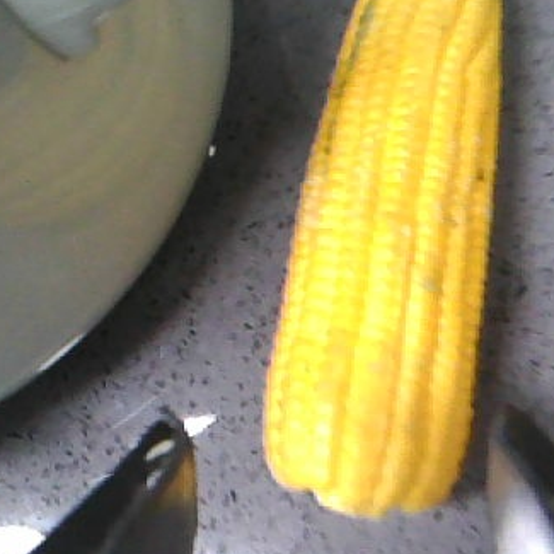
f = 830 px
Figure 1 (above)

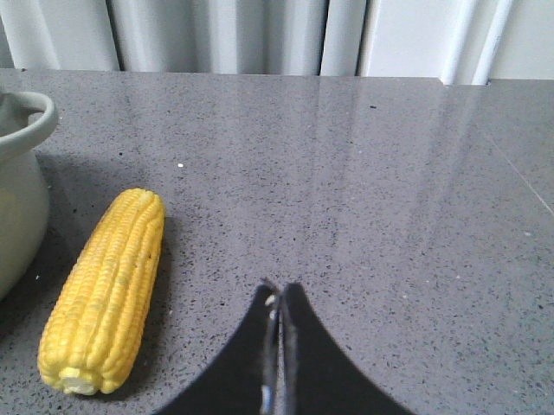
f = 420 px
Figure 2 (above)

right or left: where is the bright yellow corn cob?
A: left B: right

A: left

